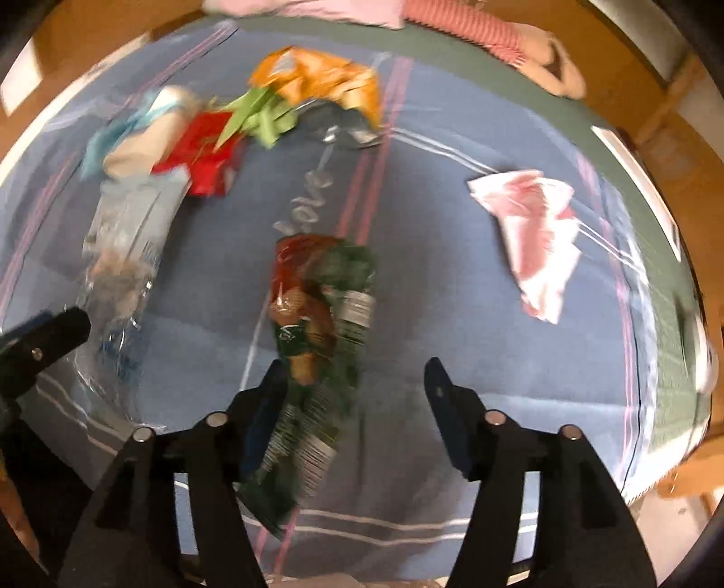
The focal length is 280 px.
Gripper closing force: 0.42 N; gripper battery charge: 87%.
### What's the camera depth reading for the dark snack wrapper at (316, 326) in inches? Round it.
roughly 5 in

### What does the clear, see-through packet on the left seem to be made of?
Thin plastic

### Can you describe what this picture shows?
A black gripper is held over a blue cloth with several crumpled wrappers and packets scattered on it.

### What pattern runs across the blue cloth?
It has thin pink and white stripes that cross each other.

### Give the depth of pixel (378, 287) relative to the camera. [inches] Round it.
roughly 7 in

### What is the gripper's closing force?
0.42 N

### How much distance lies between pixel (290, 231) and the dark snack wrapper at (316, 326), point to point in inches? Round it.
roughly 3 in

